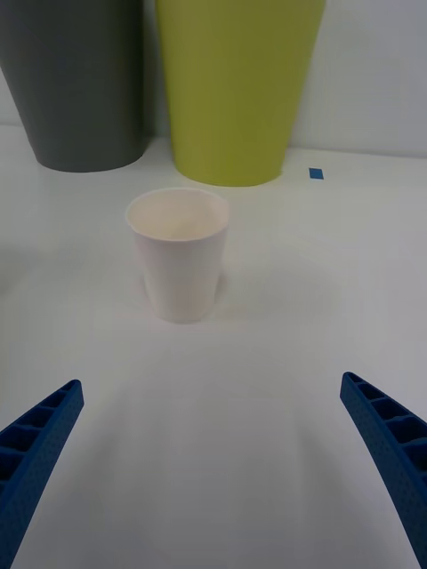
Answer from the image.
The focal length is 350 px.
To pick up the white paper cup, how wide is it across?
The white paper cup is roughly 2.2 inches across.
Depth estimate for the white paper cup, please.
Measured from the camera, the white paper cup is 8.2 inches away.
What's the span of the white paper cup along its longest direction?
Tip to tip, the white paper cup measures about 3.9 inches.
